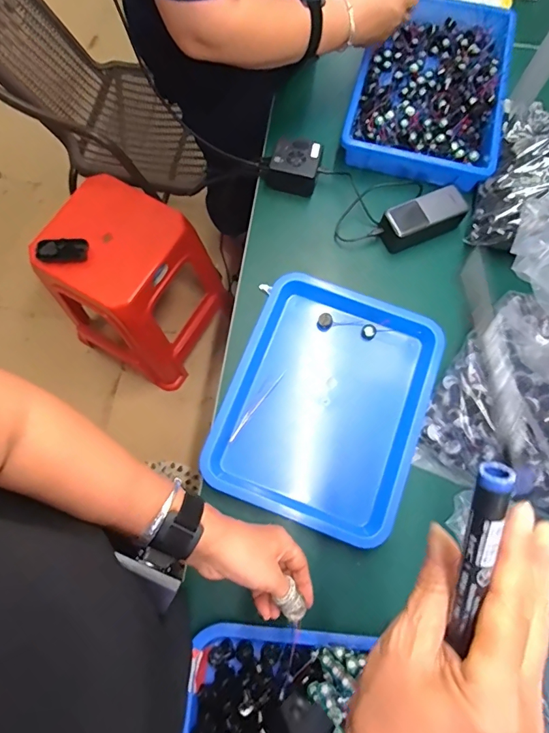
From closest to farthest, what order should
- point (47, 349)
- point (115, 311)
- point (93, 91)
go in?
point (115, 311)
point (93, 91)
point (47, 349)

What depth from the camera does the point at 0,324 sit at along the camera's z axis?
4.722 feet

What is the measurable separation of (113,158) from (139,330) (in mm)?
520

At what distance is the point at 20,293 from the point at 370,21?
4.466 ft

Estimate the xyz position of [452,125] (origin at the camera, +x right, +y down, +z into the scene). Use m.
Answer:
(0.300, -0.406, 0.713)

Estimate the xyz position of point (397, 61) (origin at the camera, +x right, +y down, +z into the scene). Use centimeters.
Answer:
(22.9, -56.9, 78.5)

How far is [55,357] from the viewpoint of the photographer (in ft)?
4.601

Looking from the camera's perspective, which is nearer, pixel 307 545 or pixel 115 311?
pixel 307 545

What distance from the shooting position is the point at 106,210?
3.347 feet

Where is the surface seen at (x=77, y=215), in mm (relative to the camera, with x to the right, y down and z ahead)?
(-468, -359, 1007)

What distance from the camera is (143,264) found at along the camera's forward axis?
3.168 feet

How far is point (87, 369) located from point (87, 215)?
0.554 meters

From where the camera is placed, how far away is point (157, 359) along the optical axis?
4.022 feet

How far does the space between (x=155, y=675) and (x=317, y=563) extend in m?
0.313

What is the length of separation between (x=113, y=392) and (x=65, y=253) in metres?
0.524

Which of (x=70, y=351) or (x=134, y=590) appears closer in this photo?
(x=134, y=590)

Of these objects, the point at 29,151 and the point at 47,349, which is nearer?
the point at 47,349

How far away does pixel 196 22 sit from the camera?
0.508 meters

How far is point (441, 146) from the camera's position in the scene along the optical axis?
714 mm

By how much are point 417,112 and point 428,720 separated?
81.5cm

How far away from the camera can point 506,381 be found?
24.3 cm

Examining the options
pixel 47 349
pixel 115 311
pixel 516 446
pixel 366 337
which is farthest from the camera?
pixel 47 349

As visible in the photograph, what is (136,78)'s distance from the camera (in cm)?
130.6
